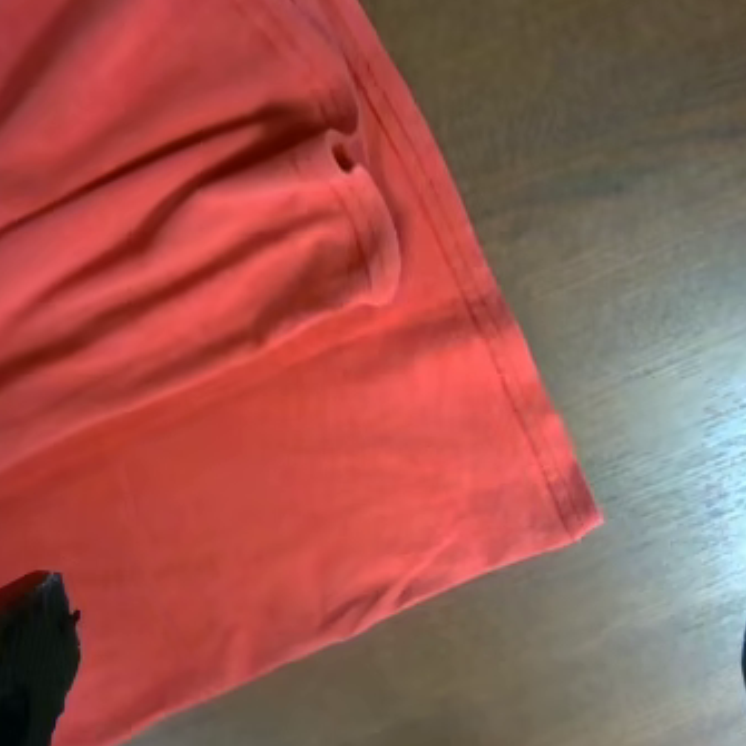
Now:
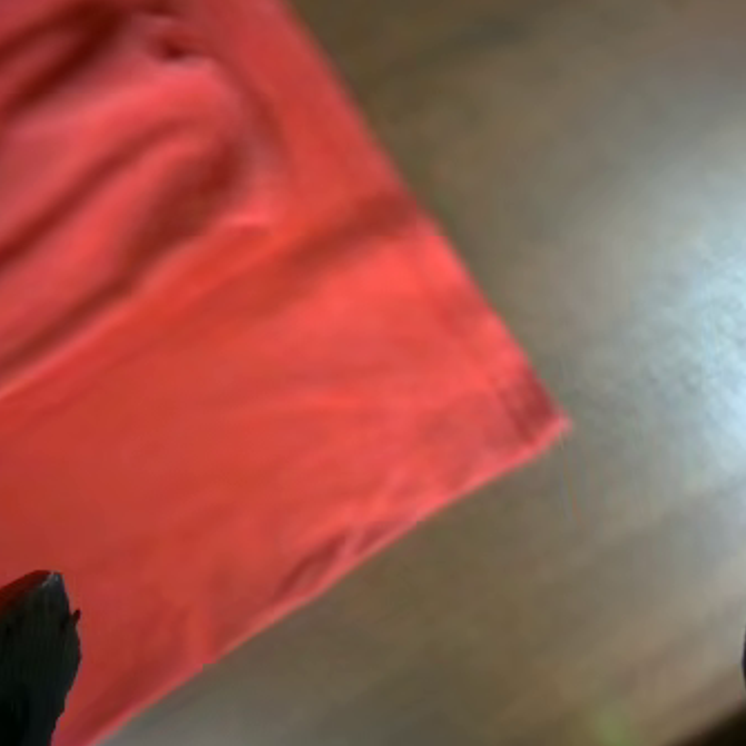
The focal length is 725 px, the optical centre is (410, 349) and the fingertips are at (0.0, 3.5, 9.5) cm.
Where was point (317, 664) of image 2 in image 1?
[338, 701]
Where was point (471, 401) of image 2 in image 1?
[523, 486]
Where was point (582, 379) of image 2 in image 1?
[621, 486]
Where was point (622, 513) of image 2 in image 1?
[636, 610]
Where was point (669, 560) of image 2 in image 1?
[670, 661]
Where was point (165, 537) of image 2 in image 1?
[233, 558]
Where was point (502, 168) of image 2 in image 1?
[584, 294]
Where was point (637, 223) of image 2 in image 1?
[691, 361]
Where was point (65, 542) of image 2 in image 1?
[147, 546]
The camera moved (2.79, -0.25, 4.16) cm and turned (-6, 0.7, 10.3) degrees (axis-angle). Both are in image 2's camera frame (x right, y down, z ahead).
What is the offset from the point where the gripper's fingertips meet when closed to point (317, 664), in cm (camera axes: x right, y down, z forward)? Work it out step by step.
In image 1: (338, 701)
Lens distortion: small
Without the rotation = (338, 701) rotated by (6, -0.7, -10.3) degrees = (387, 619)
Parallax in x = 387 - 317 = 70 px
Pixels from centre = 387 - 410 = -23 px
Depth = (focal length * move right - pixels from centre * move ahead) / parallax = (725 * 2.79 - (-23) * 4.16) / 70 = (2022.75 - (-95.68)) / 70 = 2118.43 / 70 = 30.3 cm
Right of the camera = (x - centre x) * depth / focal length = (317 - 410) * 30.3 / 725 = -3.9 cm
Down from the camera = (y - centre y) * depth / focal length = (664 - 349) * 30.3 / 725 = 13.2 cm
From the fingertips = (right, down, depth) - fingertips = (-3.9, 13.2, 30.3) - (0.0, 3.5, 9.5) = (-3.9, 9.7, 20.8) cm
If I closed now, would that point be between the fingertips? no
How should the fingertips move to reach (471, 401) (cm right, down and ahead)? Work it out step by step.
In image 1: (523, 486)
Lens distortion: small
Without the rotation = (523, 486) rotated by (6, -0.7, -10.3) degrees = (528, 388)
Parallax in x = 528 - 471 = 57 px
Pixels from centre = 528 - 410 = 118 px
Depth = (focal length * move right - pixels from centre * move ahead) / parallax = (725 * 2.79 - 118 * 4.16) / 57 = (2022.75 - 490.88) / 57 = 1531.87 / 57 = 26.9 cm
Right of the camera = (x - centre x) * depth / focal length = (471 - 410) * 26.9 / 725 = 2.3 cm
Down from the camera = (y - centre y) * depth / focal length = (401 - 349) * 26.9 / 725 = 1.9 cm
From the fingertips = (right, down, depth) - fingertips = (2.3, 1.9, 26.9) - (0.0, 3.5, 9.5) = (2.3, -1.6, 17.4) cm
If I closed now, would that point be between the fingertips? no
